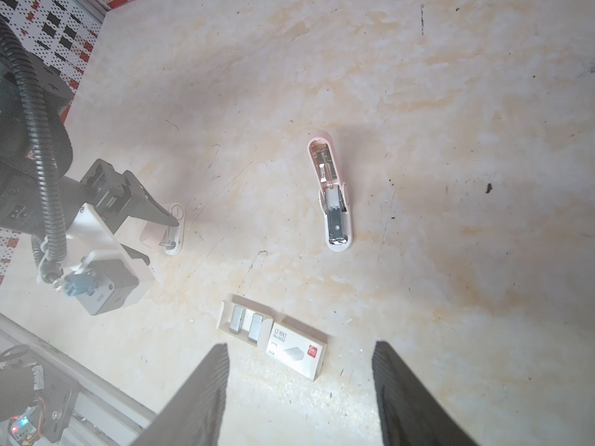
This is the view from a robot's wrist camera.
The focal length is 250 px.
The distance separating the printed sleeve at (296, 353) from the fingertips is 160 mm.
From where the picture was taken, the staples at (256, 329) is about 271 mm away.
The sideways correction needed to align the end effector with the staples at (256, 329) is 43 mm left.
